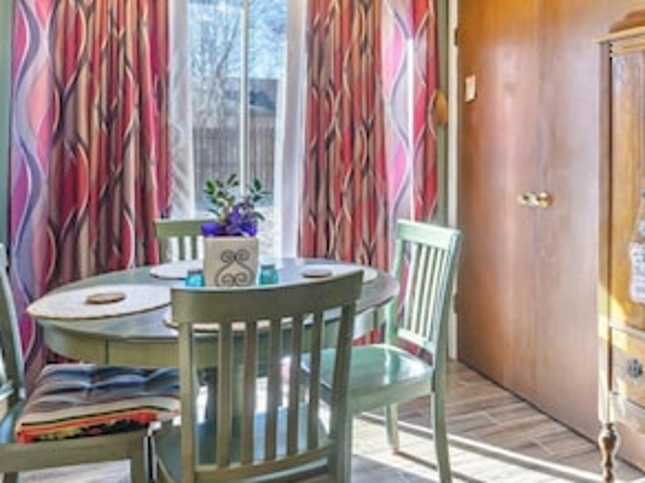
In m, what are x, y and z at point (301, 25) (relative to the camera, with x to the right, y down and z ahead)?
(-0.09, -1.12, 3.46)

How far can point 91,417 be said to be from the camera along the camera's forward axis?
1919mm

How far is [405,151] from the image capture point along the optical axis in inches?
144

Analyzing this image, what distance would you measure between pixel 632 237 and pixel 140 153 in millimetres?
2255

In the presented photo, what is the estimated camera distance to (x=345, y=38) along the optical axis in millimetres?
3474

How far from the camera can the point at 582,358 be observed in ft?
9.19

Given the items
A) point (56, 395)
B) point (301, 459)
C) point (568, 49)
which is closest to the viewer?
point (301, 459)

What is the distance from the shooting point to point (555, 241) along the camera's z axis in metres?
2.95

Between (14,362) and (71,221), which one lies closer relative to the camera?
(14,362)

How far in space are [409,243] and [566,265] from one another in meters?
0.74

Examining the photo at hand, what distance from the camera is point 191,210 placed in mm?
3459

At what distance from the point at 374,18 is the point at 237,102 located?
85cm

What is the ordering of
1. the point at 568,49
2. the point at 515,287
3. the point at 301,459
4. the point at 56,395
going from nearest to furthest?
the point at 301,459 < the point at 56,395 < the point at 568,49 < the point at 515,287

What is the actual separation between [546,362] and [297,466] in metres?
1.75

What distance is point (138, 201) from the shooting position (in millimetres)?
3255

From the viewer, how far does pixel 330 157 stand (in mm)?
3509

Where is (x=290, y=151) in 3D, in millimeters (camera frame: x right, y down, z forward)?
(-149, -478, 3546)

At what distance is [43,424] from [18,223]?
1.50 metres

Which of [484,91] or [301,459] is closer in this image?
[301,459]

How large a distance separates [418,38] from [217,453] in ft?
8.75

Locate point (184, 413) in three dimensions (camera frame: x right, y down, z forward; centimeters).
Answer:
(-29, 38, 157)

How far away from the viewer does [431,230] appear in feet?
8.40

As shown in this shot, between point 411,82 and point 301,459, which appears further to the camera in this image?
point 411,82
